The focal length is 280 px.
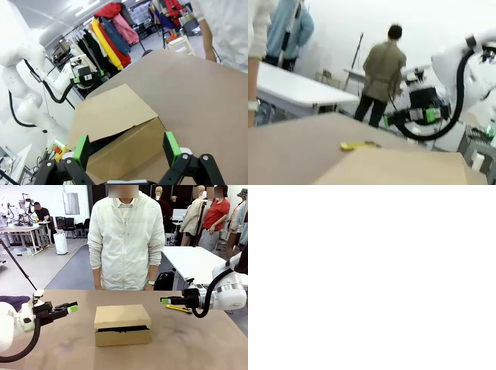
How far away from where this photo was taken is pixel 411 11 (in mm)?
4265

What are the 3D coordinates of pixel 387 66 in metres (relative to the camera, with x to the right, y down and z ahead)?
(0.189, -0.325, 3.441)

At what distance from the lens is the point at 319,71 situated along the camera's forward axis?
478.1 centimetres

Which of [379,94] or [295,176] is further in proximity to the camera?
[379,94]

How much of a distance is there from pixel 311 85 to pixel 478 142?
157.8 centimetres

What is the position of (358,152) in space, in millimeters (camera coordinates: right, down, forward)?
(-23, 101, 459)

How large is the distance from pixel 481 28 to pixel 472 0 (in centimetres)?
45.4

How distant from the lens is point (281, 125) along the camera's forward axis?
71.1cm

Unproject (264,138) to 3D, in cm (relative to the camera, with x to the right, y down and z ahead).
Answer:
(-24.5, 10.1, 58.7)

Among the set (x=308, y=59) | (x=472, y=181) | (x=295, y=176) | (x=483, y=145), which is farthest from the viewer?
(x=308, y=59)

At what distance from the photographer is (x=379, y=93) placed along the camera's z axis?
3.524 m

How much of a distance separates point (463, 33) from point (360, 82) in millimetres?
1766

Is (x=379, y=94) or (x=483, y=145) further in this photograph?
(x=379, y=94)

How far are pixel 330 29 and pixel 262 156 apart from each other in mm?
4406

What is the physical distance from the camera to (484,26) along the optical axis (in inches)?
154.43

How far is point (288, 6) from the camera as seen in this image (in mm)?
2674

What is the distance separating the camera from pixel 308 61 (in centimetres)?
486.0

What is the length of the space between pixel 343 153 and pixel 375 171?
0.286 metres

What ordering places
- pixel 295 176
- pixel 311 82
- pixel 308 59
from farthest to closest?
pixel 308 59 → pixel 311 82 → pixel 295 176

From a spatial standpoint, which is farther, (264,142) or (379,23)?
(379,23)

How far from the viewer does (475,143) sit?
2283 mm

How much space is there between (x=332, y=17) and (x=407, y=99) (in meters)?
4.332

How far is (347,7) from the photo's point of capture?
460.0 cm
